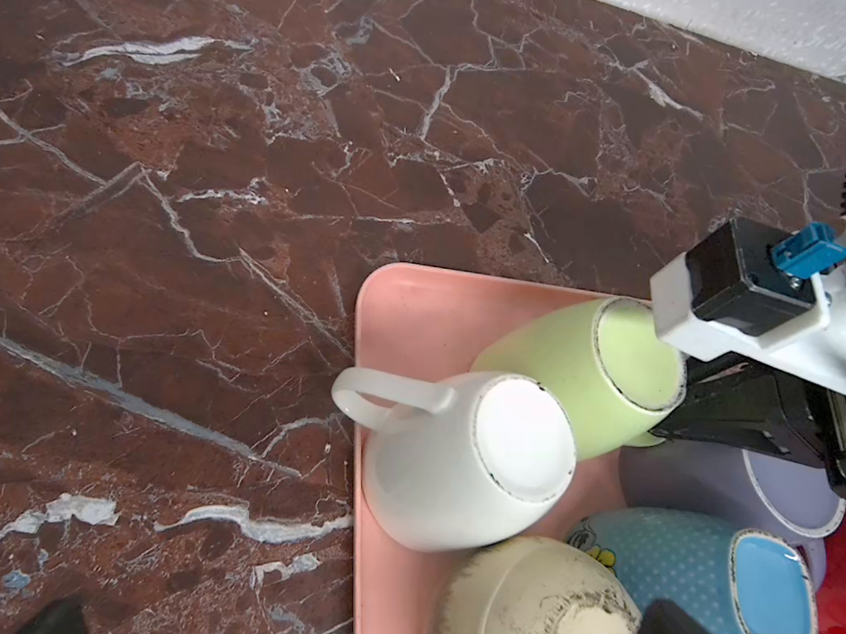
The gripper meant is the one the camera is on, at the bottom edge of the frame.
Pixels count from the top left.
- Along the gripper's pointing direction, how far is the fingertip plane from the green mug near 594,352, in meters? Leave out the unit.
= 0.171
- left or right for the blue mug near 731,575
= right
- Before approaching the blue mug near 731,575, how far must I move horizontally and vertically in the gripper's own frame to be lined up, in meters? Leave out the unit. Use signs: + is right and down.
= (0.161, 0.119)
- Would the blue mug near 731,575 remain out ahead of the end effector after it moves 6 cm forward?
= yes
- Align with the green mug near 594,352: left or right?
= right
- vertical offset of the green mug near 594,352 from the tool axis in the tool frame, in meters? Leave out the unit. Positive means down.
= 0.048
